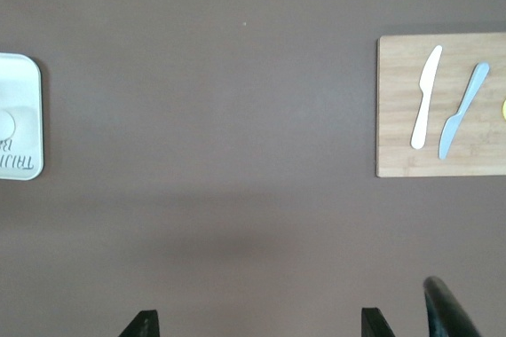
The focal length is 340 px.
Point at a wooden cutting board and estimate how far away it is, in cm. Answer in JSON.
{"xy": [488, 146], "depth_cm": 59.2}
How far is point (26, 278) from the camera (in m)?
0.66
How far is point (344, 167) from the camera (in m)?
0.61
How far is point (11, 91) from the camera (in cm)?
61.0
